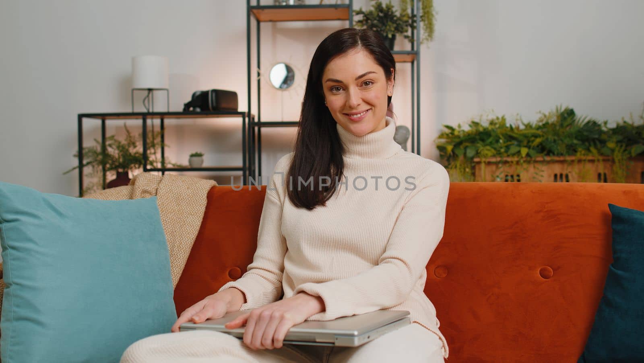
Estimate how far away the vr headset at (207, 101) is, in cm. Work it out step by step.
Edges: (184, 103), (238, 103)
True span ~ 36.4 cm
Apparent span = 238 - 184 = 54 px
Focal length ~ 520 px
Depth = focal length * true span / apparent span = 520 * 36.4 / 54 = 350.5 cm
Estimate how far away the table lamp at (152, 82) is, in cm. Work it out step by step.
Edges: (150, 55), (150, 112)
True span ~ 38.7 cm
Apparent span = 112 - 55 = 57 px
Depth = focal length * true span / apparent span = 520 * 38.7 / 57 = 353.1 cm
